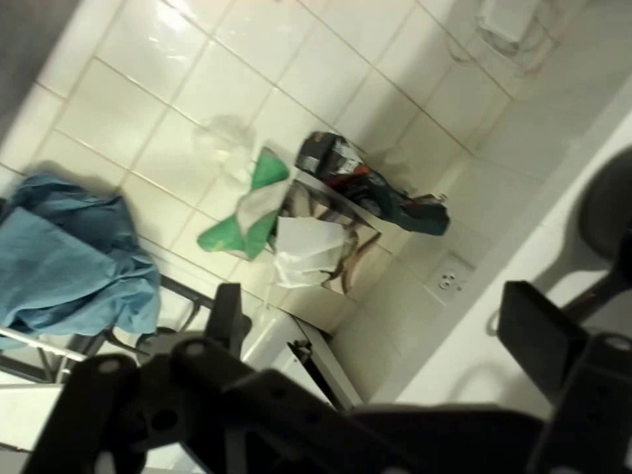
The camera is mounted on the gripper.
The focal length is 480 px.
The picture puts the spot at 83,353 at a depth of 77.4 centimetres.
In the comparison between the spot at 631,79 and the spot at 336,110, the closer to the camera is the spot at 631,79.
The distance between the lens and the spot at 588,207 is 35.2 centimetres.
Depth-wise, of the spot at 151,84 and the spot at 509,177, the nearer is the spot at 151,84.
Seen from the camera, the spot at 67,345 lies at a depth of 75.7 centimetres.
